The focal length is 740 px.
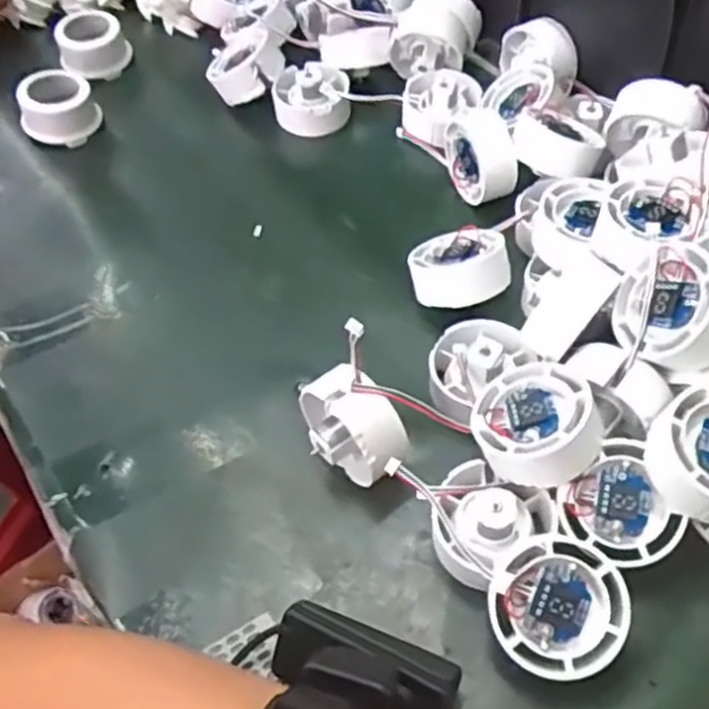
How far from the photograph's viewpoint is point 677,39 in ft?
1.372

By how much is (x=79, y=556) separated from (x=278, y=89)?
34.8 cm

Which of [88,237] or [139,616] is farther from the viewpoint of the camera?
[88,237]

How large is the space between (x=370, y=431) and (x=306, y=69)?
0.311 meters

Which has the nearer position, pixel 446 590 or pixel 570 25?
pixel 446 590

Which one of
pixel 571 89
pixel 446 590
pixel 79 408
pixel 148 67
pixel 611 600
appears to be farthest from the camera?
pixel 148 67

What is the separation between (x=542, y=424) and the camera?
322 millimetres

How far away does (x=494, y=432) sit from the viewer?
1.084 feet

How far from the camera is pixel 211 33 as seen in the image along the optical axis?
24.19 inches

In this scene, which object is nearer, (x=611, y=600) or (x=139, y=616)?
(x=611, y=600)

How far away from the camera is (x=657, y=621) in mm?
308

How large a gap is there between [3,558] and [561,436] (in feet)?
2.986

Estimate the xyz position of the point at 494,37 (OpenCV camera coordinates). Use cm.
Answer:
(10.5, -23.7, 55.2)

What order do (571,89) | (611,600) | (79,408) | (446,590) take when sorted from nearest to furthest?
(611,600)
(446,590)
(79,408)
(571,89)

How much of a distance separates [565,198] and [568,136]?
0.062 metres

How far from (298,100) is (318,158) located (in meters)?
0.043

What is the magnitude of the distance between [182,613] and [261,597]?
0.115 feet

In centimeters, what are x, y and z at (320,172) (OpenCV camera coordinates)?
(-2.4, -12.8, 52.3)

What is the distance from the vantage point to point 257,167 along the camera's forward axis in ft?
1.739

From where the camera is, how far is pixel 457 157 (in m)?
0.472

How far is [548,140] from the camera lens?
445mm

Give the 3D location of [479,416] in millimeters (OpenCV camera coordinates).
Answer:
(57, 28, 335)

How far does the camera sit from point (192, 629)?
325 mm
